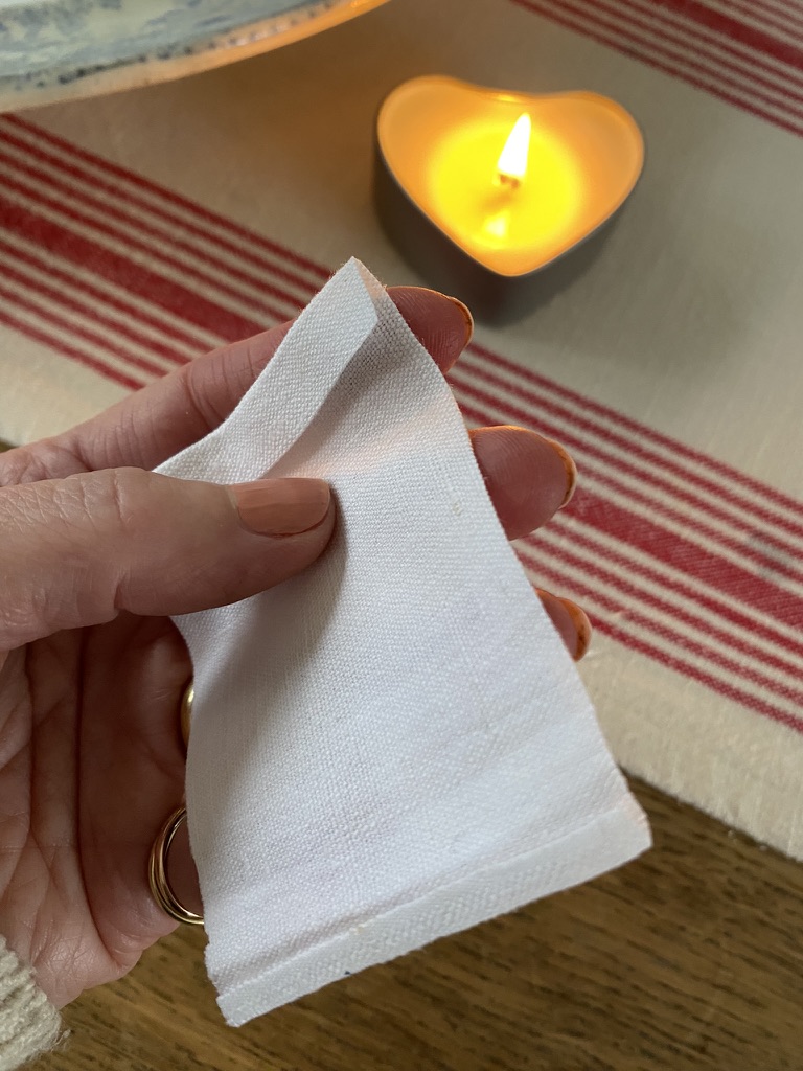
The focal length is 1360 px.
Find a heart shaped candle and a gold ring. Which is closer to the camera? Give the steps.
Heart shaped candle: pixel (500, 185), depth ≈ 26.8 cm
Gold ring: pixel (161, 872), depth ≈ 23.0 cm
Compare the depths: 23.0 < 26.8
Closer: gold ring
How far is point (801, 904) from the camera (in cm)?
23.4
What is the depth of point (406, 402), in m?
0.190
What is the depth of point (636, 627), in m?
0.245
